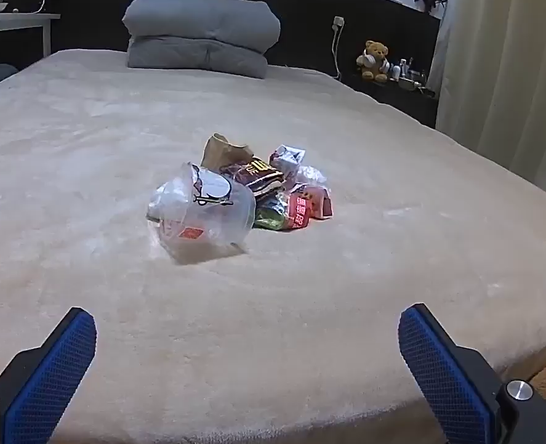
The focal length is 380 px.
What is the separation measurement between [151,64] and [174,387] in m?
1.50

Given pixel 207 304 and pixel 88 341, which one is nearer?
pixel 88 341

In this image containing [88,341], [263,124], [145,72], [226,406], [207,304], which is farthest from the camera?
[145,72]

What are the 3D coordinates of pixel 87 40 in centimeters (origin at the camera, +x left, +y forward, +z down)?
(98.7, 169.7, -96.8)

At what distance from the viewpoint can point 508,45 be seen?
1.59m

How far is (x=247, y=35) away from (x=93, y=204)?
4.546 feet

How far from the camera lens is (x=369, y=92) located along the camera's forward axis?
211.9cm

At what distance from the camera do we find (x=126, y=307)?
27.6 centimetres

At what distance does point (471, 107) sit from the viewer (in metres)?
1.91

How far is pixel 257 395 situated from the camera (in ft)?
0.84

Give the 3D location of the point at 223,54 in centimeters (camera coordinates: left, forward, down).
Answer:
(20.9, 152.4, -72.3)

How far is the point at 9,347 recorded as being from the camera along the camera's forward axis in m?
0.21

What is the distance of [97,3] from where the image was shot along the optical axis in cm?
161.3

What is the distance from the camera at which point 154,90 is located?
98.9cm

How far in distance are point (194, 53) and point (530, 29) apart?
1675 millimetres

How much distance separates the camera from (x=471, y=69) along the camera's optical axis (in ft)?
5.99

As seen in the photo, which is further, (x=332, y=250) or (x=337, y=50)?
(x=337, y=50)

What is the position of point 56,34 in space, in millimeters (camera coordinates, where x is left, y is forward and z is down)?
(1148, 1618, -1004)

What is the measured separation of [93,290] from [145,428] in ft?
0.38

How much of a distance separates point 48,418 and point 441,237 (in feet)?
1.61

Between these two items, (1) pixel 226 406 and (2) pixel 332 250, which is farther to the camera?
(2) pixel 332 250

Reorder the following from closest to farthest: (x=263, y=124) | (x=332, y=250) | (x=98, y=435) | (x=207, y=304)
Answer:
(x=98, y=435)
(x=207, y=304)
(x=332, y=250)
(x=263, y=124)

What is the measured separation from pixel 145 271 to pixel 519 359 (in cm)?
41.2
